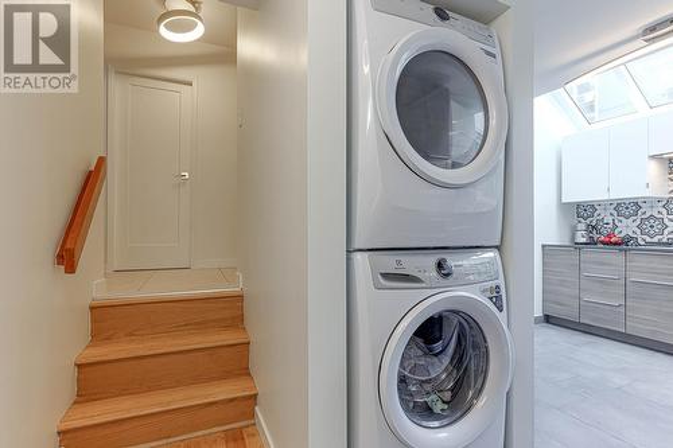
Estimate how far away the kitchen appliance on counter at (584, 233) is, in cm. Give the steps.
Edge pixels: (584, 223), (584, 244)
Physical size ≈ 25.2 cm
Size in the image = 244 − 223 = 21 px
Focal length ≈ 330 px
Distance = focal length × physical size / size in the image = 330 × 25.2 / 21 = 396.0 cm
